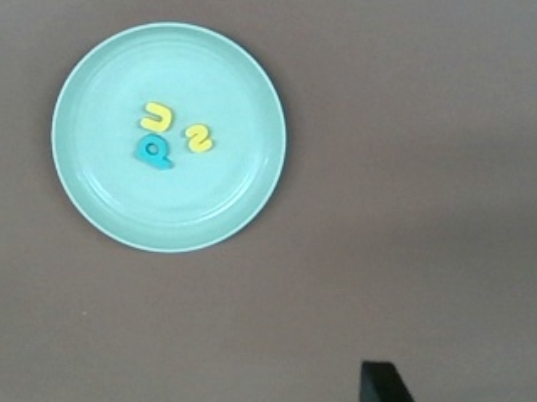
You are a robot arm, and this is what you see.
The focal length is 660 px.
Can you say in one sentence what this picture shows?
A light turquoise plate holding three small letter-shaped pieces sits on a plain brownish-grey surface, with a dark object poking in at the bottom edge.
Compute the depth of the green plate at <97, 188> in camera coordinates.
Approx. 57.7 cm
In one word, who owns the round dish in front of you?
Unknown
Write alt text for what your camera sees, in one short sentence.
Two yellow letter-like pieces and a blue one lie on a pale turquoise plate.
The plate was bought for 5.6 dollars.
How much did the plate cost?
5.6 dollars
